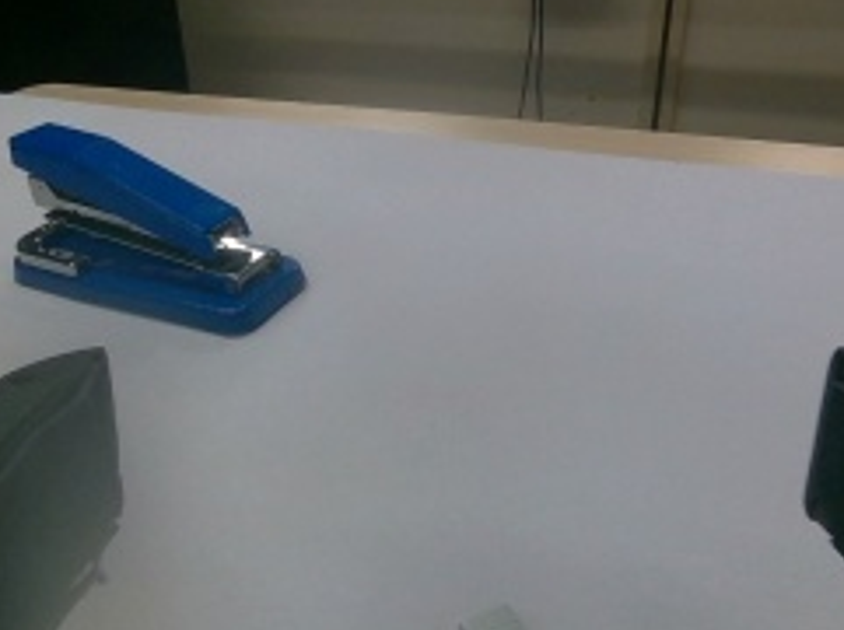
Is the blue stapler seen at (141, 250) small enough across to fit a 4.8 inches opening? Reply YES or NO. YES
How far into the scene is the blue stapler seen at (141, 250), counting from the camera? 31.2 centimetres
